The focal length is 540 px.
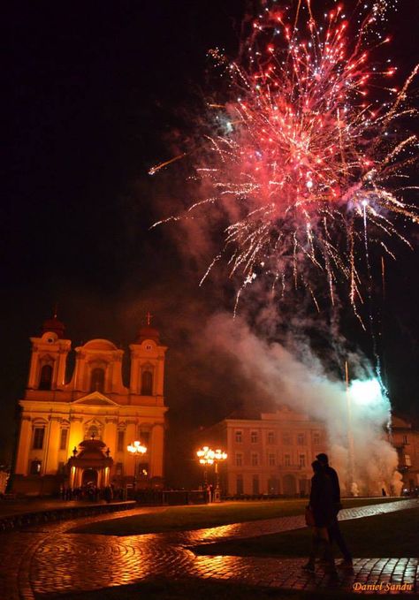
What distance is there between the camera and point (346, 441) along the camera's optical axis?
5406cm

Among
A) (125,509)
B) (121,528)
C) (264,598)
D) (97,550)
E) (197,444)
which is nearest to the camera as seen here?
(264,598)

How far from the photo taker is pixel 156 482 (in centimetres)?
4925

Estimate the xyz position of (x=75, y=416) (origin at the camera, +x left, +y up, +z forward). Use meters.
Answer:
(12.73, -11.09, 51.09)

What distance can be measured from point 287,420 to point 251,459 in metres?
5.78

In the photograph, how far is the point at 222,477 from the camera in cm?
5375

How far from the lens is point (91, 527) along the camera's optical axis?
51.1ft

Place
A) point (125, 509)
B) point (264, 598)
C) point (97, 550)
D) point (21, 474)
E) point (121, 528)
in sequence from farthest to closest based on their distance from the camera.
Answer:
1. point (21, 474)
2. point (125, 509)
3. point (121, 528)
4. point (97, 550)
5. point (264, 598)

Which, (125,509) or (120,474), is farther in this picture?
(120,474)

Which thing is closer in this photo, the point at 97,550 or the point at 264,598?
the point at 264,598

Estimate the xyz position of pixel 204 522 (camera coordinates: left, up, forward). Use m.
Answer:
(0.15, -6.95, 16.78)

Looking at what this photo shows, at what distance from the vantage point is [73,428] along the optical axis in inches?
1999

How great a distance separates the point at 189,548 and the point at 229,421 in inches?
1767

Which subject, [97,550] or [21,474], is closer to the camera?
[97,550]

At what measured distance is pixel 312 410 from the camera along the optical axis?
56312mm

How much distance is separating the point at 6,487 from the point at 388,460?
35966 millimetres

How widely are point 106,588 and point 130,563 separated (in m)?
2.34

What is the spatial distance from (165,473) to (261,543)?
48495 mm

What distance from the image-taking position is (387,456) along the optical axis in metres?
52.9

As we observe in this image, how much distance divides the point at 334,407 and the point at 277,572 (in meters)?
49.3

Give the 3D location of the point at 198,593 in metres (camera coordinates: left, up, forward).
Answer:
(0.13, -3.50, 6.41)

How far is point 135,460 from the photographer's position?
49.1 meters

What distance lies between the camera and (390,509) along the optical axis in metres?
21.3
